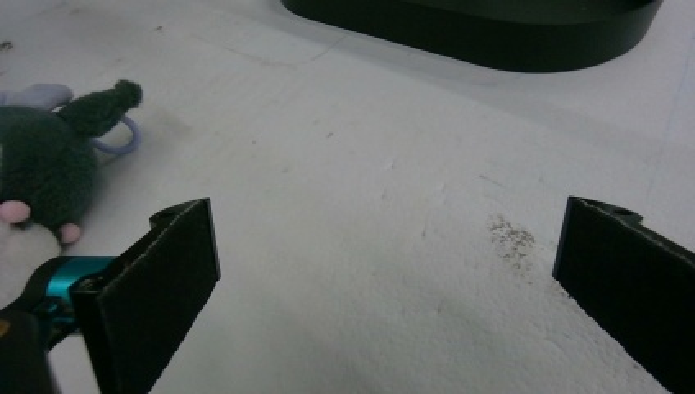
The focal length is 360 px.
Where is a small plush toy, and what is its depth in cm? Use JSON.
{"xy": [46, 137], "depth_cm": 15.8}
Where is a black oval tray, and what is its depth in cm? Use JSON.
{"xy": [531, 36], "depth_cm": 19.5}
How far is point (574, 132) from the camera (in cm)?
17.9
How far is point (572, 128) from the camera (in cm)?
18.1
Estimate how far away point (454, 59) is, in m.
0.229
